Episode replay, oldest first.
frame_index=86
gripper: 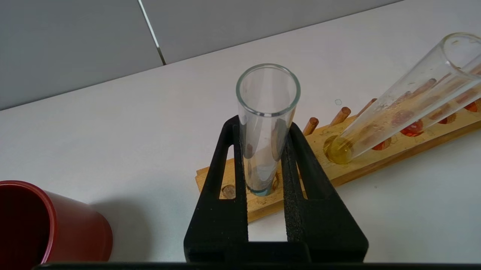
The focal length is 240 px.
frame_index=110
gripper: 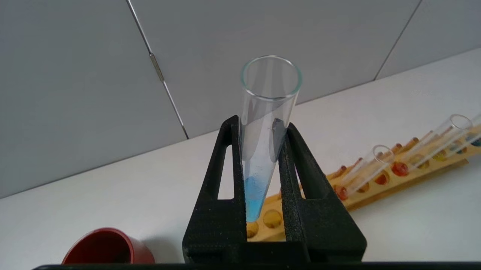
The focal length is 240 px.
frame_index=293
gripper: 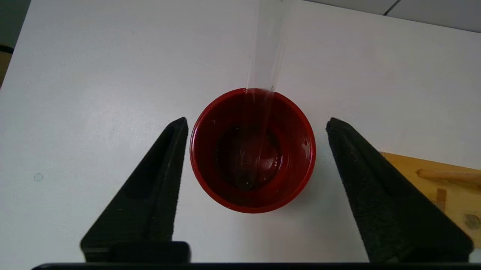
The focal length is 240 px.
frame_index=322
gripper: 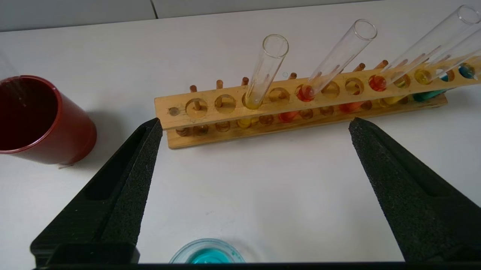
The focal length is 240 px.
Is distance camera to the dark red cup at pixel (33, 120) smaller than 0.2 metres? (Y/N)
N
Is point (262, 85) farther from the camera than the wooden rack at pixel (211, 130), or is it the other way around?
the wooden rack at pixel (211, 130)
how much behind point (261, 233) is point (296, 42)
0.098 metres
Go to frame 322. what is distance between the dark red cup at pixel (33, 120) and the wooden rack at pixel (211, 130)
0.212 metres
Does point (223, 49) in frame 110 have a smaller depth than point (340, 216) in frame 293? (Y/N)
N
